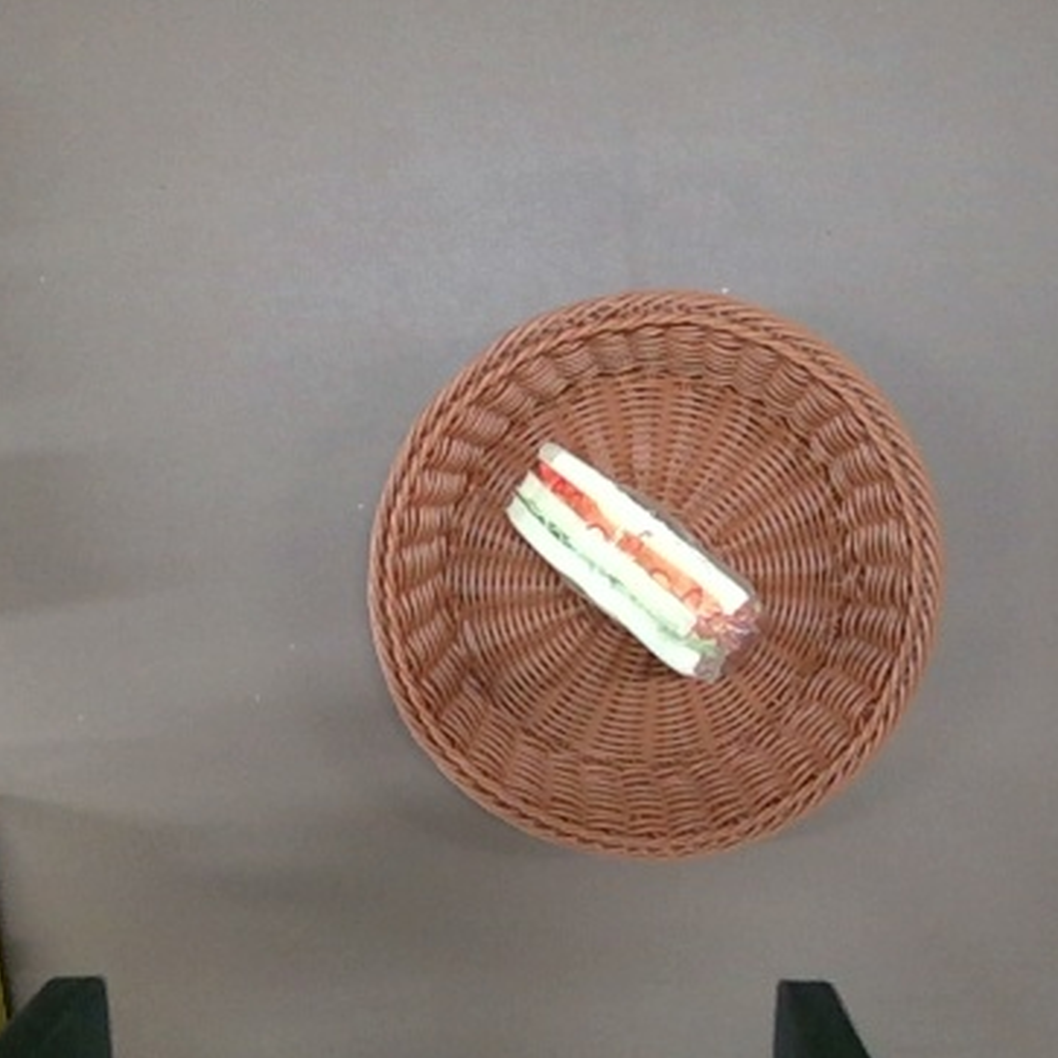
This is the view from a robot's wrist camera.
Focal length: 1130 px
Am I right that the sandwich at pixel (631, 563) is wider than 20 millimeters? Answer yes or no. Yes.
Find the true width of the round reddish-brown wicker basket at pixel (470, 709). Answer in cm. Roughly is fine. 29
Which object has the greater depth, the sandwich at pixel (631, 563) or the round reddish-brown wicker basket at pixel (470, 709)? round reddish-brown wicker basket
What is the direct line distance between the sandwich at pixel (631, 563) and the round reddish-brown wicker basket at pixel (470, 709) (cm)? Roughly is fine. 14
